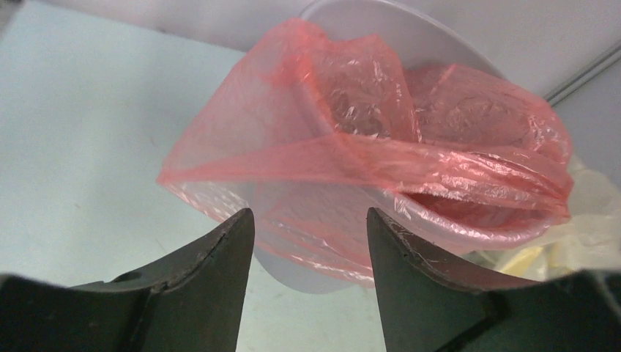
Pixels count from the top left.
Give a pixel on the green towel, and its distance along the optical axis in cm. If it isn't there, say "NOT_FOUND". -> NOT_FOUND
